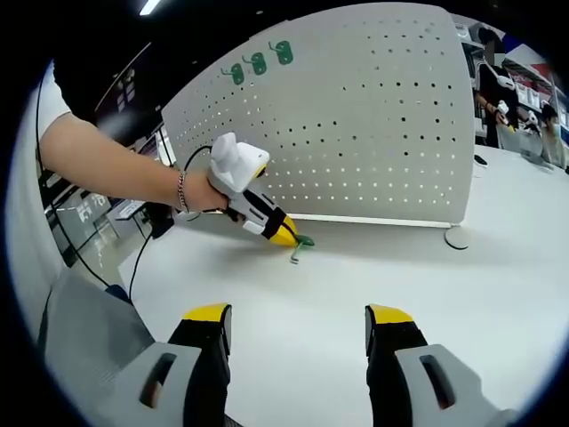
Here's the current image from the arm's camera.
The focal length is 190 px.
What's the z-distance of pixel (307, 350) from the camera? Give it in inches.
6.5 inches.
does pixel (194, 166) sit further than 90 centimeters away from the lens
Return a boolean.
False
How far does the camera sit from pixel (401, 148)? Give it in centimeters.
22.9 centimeters.
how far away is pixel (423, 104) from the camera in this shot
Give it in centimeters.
17.6 centimeters.
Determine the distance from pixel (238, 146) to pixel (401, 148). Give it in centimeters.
23.3 centimeters.
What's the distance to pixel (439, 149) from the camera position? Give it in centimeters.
19.9 centimeters.
